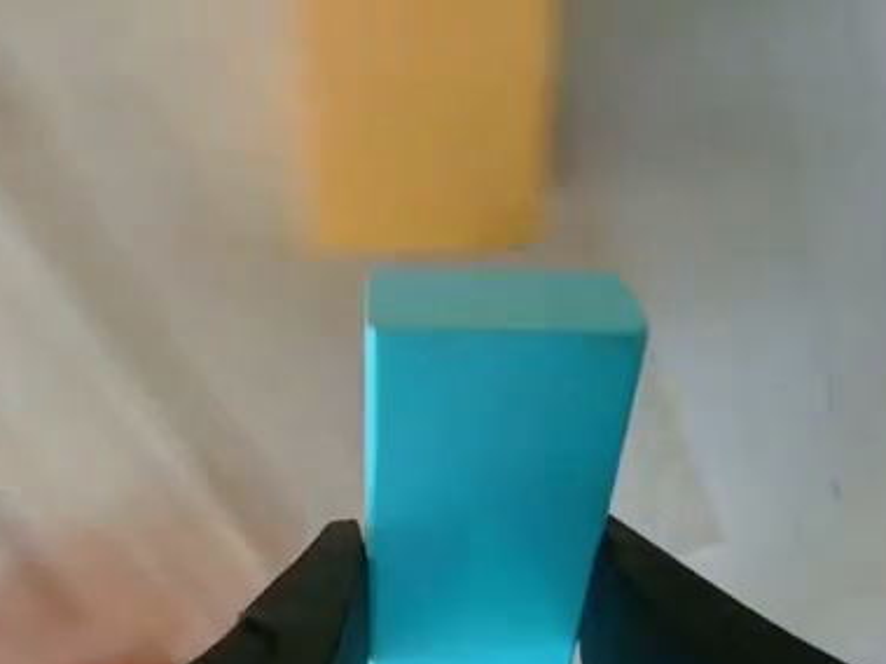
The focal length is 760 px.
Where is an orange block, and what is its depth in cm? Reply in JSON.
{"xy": [428, 90], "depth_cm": 8.7}
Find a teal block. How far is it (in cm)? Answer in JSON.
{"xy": [501, 347], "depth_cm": 7.7}
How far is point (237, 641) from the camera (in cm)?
7.0
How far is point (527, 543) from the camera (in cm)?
9.1
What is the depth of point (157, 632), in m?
0.17
